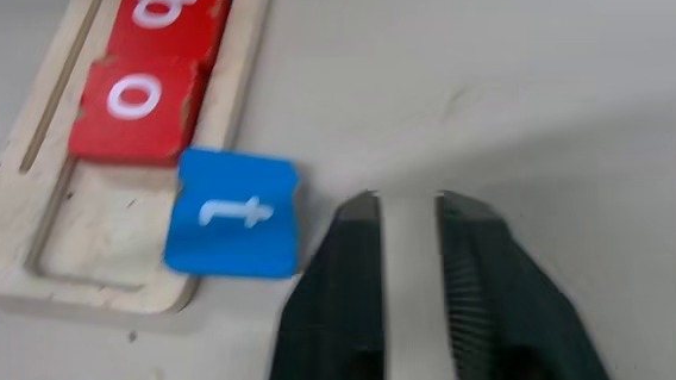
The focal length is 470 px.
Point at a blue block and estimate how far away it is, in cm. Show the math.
Position in the image: (233, 225)
Edges: (174, 208), (296, 223)
Apparent size = √((296 − 174)² + (223 − 208)²) = 123 px
Real size ≈ 3.1 cm
Depth = focal length × real size ÷ apparent size = 470 × 3.1 ÷ 123 = 11.8 cm
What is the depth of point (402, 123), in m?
0.143
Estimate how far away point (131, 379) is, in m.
0.116
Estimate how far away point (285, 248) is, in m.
0.116
